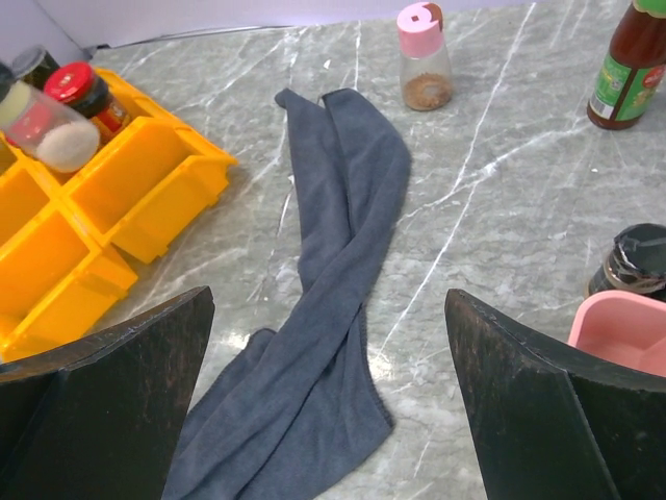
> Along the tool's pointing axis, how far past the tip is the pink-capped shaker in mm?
About 367 mm
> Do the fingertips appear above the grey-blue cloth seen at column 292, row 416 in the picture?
Yes
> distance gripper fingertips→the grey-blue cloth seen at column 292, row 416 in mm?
About 266 mm
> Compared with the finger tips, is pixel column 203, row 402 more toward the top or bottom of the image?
Bottom
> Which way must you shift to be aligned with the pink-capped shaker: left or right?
Right
